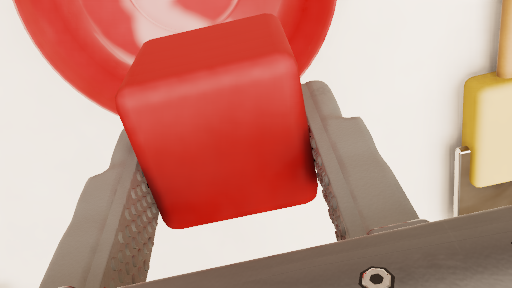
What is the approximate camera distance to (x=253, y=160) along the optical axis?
0.401 feet

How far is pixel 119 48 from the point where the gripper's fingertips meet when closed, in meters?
0.186

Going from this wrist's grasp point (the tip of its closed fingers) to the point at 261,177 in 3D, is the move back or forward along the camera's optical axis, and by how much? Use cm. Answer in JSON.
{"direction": "back", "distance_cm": 2.7}

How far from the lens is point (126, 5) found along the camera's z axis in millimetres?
298

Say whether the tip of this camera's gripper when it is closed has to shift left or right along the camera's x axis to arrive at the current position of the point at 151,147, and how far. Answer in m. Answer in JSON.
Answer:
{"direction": "left", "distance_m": 0.019}

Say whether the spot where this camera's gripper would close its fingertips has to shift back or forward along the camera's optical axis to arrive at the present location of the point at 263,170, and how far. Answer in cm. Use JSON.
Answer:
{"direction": "back", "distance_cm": 2.8}

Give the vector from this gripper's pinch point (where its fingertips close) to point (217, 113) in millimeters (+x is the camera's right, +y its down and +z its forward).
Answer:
(-1, -2, -38)

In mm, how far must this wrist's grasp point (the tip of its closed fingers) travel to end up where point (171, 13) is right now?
182

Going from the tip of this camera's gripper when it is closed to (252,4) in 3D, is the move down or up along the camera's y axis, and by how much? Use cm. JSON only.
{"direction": "up", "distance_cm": 9.1}

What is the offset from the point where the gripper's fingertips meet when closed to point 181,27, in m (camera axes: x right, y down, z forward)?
(-0.044, -0.077, 0.159)

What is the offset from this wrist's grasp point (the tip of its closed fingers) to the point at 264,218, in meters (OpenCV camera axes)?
(0.018, 0.079, 0.268)

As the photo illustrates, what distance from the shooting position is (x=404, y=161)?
396 millimetres

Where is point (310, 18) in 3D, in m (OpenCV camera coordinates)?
(0.035, -0.081, 0.281)

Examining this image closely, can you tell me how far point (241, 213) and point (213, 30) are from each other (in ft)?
0.196

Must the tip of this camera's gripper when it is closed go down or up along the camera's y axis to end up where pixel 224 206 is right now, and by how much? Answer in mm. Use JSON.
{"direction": "down", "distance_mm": 25}

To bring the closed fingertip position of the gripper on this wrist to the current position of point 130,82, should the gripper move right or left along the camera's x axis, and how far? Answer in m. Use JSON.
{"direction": "left", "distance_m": 0.024}

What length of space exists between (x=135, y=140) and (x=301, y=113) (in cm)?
4.6

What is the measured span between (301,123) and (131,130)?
0.046 metres

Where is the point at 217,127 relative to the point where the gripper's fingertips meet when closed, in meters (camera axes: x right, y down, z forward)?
(-0.001, 0.002, -0.036)

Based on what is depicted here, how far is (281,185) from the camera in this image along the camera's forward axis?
0.127 meters
